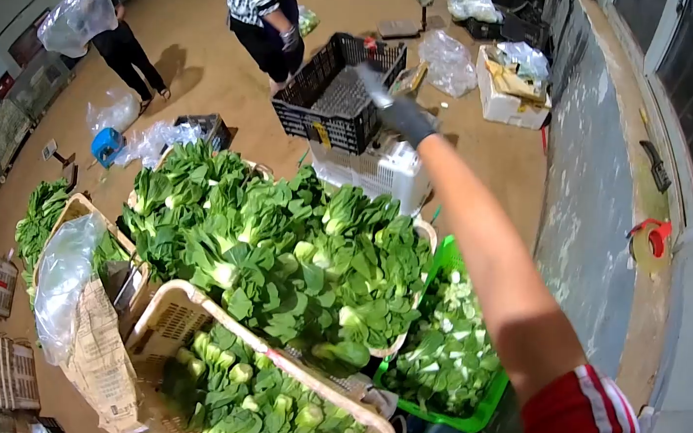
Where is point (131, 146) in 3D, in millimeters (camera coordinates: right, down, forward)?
(-1872, -599, 2084)

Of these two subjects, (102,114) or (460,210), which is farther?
(102,114)

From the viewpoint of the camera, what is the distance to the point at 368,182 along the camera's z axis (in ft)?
4.951

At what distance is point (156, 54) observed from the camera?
2932 mm

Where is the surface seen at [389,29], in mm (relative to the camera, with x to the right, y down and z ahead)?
(420, -1723, 2376)

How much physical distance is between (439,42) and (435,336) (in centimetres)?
206.3

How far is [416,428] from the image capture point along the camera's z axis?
3.116ft

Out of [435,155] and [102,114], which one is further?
[102,114]

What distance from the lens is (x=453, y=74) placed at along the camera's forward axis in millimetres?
1904

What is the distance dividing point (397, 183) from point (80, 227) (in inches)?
49.87

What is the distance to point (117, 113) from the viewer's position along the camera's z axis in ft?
6.568

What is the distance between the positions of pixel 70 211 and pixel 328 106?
51.27 inches

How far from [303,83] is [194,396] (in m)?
1.325

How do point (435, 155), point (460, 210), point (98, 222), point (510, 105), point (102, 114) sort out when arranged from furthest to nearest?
point (102, 114)
point (510, 105)
point (98, 222)
point (435, 155)
point (460, 210)

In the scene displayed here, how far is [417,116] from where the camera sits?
1.424ft

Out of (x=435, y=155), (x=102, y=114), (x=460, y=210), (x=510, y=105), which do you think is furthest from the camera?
(x=102, y=114)

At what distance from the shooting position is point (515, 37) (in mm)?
1813

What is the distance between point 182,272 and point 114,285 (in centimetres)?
26.3

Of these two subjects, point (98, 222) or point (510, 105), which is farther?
point (510, 105)

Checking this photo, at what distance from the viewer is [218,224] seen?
781 millimetres

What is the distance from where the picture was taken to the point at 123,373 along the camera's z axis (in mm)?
515

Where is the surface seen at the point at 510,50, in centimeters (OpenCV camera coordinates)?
(121.7, -118.9, 171.0)

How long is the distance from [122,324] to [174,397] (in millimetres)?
275
